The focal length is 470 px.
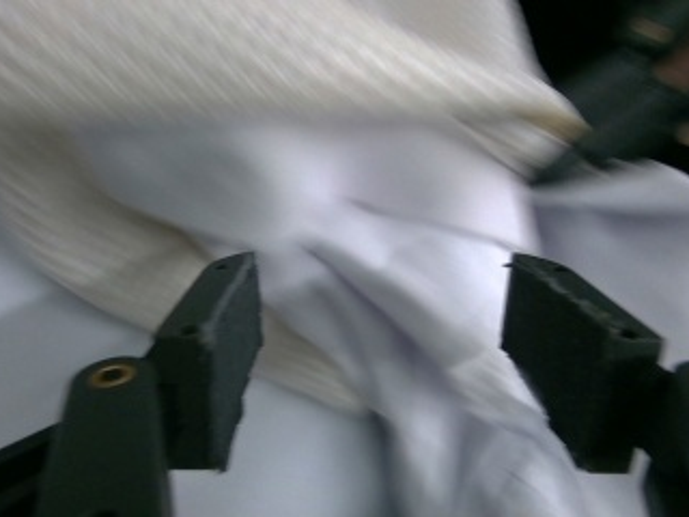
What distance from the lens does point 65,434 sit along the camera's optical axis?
0.175 feet

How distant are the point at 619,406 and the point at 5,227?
16.7 centimetres

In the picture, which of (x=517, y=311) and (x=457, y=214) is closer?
(x=517, y=311)

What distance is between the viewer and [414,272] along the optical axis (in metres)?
0.156

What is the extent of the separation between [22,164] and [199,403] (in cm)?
11.9

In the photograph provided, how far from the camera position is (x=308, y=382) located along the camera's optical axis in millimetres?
176

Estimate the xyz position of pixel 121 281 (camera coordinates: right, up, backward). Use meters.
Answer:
(-0.073, -0.007, -0.152)

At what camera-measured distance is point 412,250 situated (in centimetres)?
15.7

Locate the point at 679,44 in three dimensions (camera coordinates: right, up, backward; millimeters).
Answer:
(99, 63, -138)

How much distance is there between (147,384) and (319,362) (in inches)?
4.72

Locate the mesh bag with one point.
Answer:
(209, 65)

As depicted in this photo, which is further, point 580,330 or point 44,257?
point 44,257

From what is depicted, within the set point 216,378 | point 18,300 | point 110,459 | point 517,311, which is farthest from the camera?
point 18,300

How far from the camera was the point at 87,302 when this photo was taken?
0.490 feet

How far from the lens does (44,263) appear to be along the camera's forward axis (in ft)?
0.473

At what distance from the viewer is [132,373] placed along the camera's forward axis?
0.209ft

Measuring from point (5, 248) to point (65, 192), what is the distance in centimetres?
2.4

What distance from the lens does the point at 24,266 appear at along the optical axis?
0.469 feet
